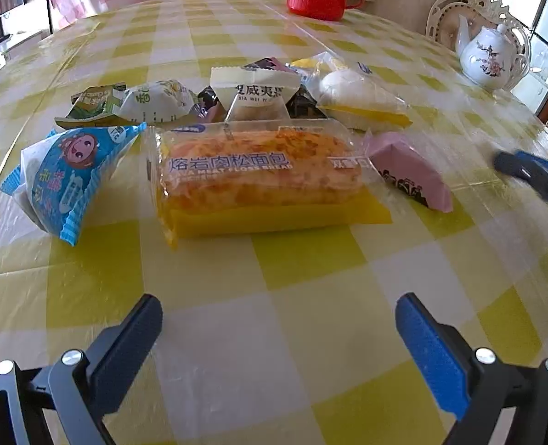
the point at (370, 105) camera distance (millimetres) = 201
the point at (321, 373) distance to camera (millimetres) = 109
depth of the point at (491, 189) (millimetres) = 214
depth reading for the point at (428, 196) (millimetres) = 177
depth of the point at (242, 113) (millimetres) = 172
the point at (280, 124) → the point at (242, 113) length (millimetres) = 36
dist the point at (491, 189) to the point at (428, 196) (millimetres) = 110
